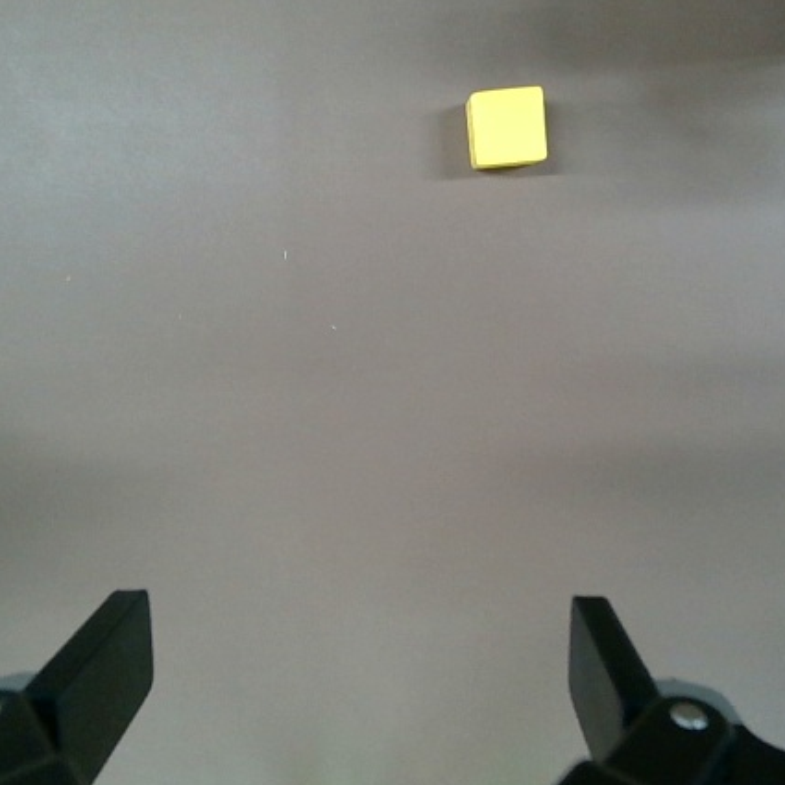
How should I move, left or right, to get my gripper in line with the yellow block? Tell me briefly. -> Right, as far as I can tell.
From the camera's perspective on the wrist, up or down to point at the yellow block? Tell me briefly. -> Up, in its own frame.
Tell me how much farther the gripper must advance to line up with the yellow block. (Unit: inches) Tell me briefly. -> 13.5 inches along the approach axis.
